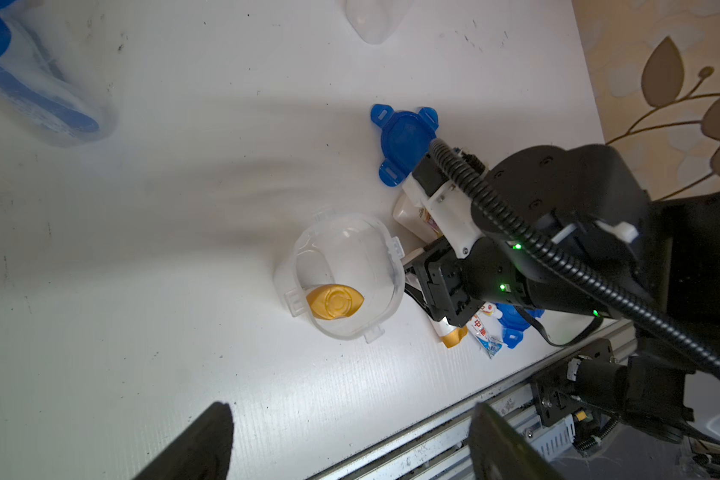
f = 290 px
Input: The blue lid at pixel (408, 129): lateral and vertical shift needed to align the TCP?
Output: 7.6 cm right, 5.7 cm up
